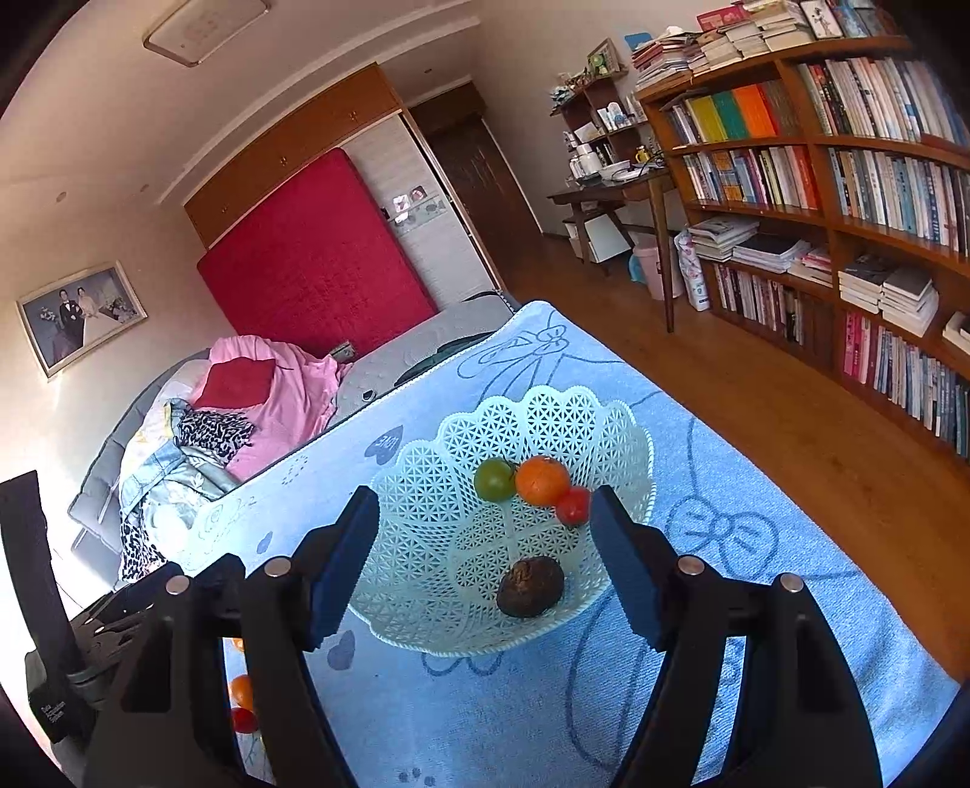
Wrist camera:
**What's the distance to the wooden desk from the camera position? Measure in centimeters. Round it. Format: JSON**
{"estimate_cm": 132}

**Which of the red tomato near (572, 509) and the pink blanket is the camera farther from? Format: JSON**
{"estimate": "pink blanket"}

